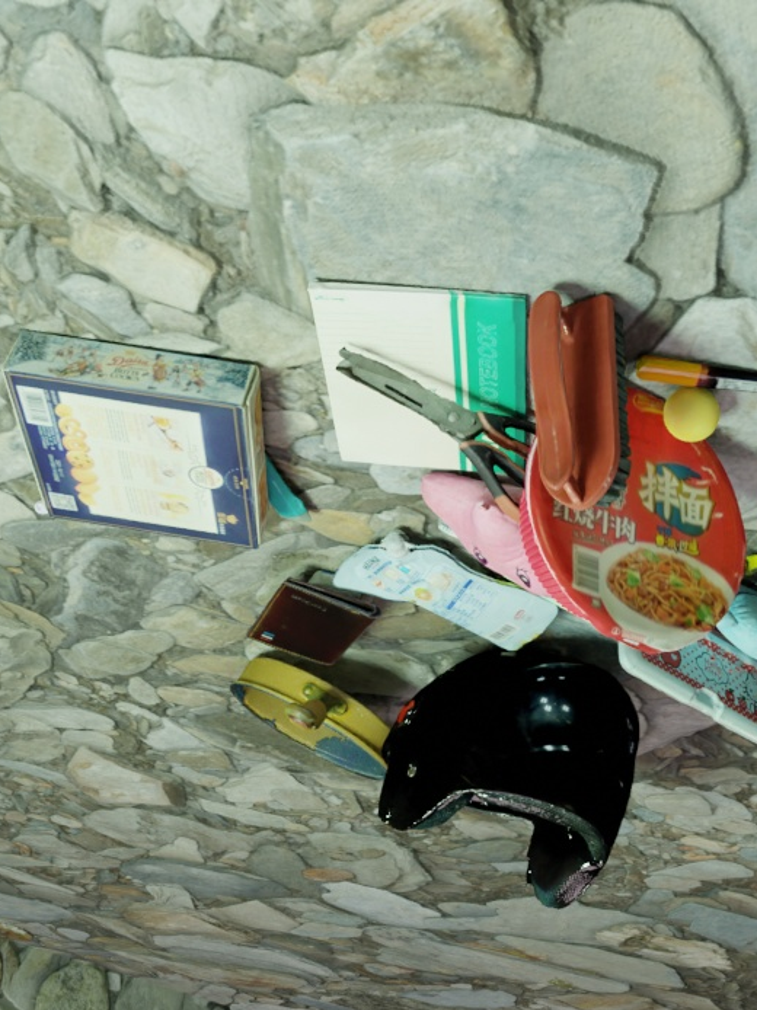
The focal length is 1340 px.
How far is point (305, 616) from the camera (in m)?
1.27
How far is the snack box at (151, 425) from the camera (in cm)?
104.8
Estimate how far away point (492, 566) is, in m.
1.19
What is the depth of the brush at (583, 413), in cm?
87.4
